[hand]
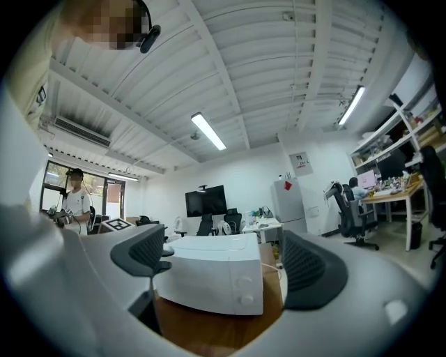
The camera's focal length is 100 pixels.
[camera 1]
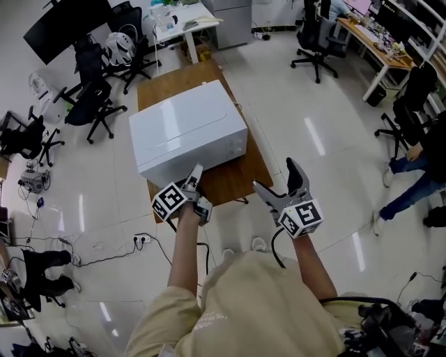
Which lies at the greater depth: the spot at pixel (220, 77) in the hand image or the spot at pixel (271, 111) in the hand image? the spot at pixel (271, 111) in the hand image
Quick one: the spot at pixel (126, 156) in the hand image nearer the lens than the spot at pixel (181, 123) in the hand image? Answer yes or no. no
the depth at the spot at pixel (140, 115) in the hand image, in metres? 1.59m
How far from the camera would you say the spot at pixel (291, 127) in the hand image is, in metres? 2.41m
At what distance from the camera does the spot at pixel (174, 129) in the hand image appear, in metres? 2.15m
